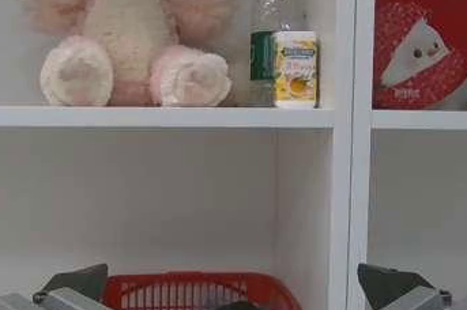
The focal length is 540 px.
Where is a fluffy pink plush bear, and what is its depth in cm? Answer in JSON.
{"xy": [132, 15], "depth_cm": 59.9}
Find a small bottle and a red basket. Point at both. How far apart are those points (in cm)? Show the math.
Small bottle: at (296, 48), depth ≈ 54.9 cm
Red basket: at (157, 297), depth ≈ 74.4 cm
Gap across the image ≈ 34.6 cm
Depth gap = 74.4 - 54.9 = 19.5 cm
Distance = √(gap across the image² + depth gap²) = √(34.6² + 19.5²) = 39.7 cm
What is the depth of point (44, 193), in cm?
72.8
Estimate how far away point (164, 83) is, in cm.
54.4
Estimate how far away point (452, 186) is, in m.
0.785
